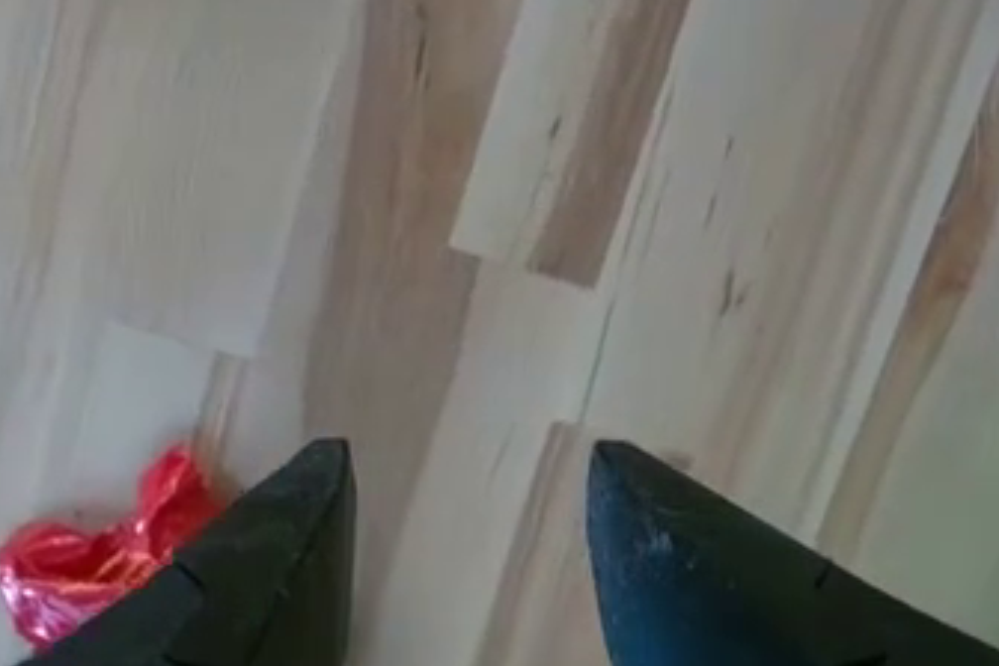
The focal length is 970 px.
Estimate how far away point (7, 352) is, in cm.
28.2
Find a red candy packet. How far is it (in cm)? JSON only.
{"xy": [96, 566], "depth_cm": 27.4}
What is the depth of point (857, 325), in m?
0.279
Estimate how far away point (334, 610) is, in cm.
9.0
